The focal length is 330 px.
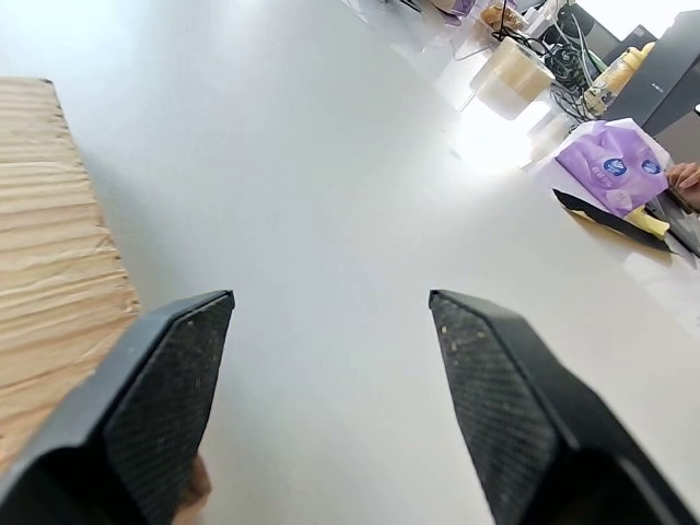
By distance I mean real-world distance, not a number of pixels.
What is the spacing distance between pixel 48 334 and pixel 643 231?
0.559 m

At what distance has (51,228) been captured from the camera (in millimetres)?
91

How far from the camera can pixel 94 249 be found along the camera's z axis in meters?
0.093

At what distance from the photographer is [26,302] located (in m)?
0.079

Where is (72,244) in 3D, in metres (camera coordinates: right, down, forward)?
(-0.075, -0.010, 0.091)

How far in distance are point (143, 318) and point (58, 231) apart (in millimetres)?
46

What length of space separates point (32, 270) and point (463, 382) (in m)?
0.111

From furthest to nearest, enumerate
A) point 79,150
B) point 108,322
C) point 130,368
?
point 79,150
point 108,322
point 130,368

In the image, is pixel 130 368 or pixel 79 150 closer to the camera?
pixel 130 368

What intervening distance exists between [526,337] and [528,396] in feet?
0.044

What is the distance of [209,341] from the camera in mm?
85

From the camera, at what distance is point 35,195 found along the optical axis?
94 mm

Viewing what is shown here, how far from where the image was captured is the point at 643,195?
1.276 feet

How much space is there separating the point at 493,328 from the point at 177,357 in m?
0.065

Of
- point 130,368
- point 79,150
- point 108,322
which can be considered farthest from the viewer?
point 79,150

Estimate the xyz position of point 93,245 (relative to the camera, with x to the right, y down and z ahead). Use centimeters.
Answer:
(-7.1, -1.0, 9.4)

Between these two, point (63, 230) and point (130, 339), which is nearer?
point (130, 339)

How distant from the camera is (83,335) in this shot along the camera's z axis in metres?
0.080

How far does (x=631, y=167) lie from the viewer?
0.379 m

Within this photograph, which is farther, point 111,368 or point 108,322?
point 108,322

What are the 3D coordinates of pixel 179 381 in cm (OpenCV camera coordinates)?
(-3.5, 2.1, 7.0)

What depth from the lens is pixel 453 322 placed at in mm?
86
